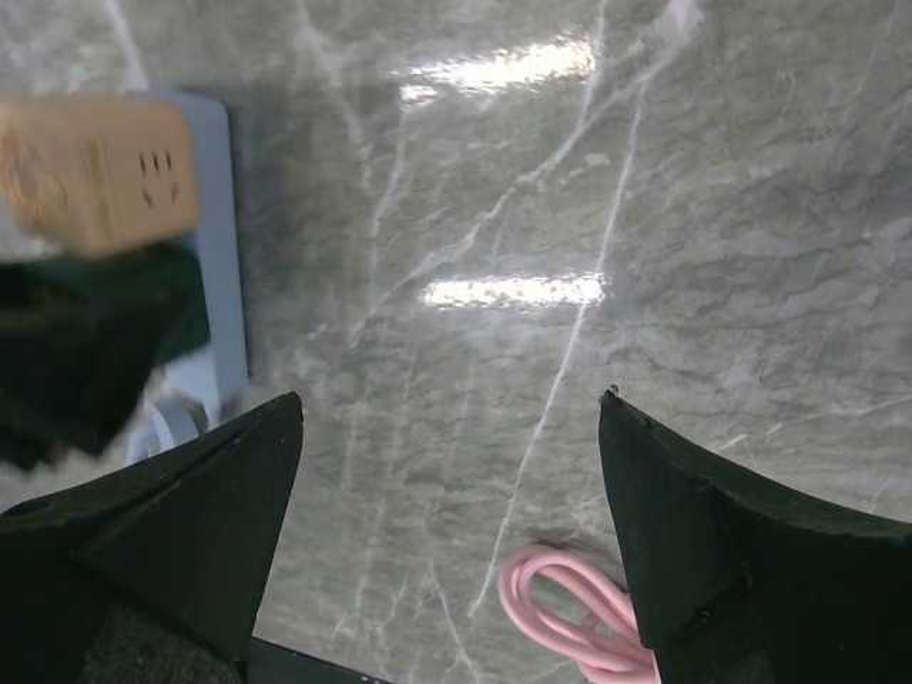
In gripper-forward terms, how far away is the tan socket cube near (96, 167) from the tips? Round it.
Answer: 11cm
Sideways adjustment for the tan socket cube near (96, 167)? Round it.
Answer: 14cm to the left
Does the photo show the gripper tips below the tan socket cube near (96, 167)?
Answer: yes
